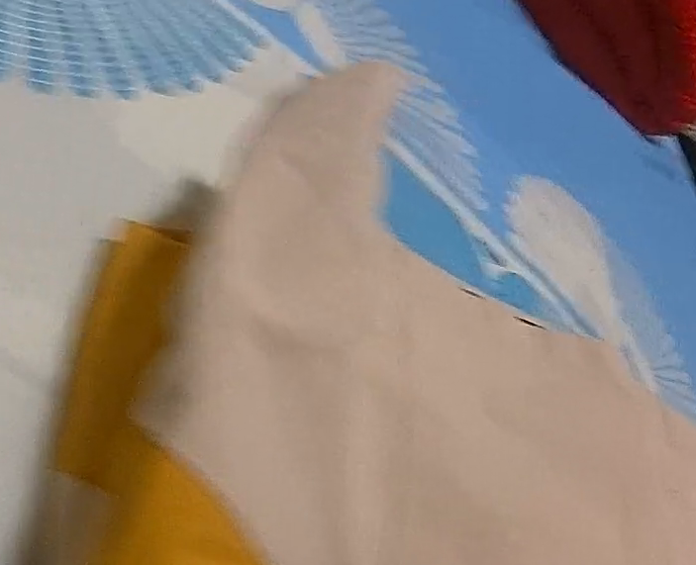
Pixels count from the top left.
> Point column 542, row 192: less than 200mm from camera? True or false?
false
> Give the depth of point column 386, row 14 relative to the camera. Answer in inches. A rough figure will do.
around 19in
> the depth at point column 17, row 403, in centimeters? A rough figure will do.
around 16cm
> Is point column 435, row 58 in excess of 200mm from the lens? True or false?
true
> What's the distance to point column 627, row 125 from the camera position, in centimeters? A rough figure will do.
around 81cm
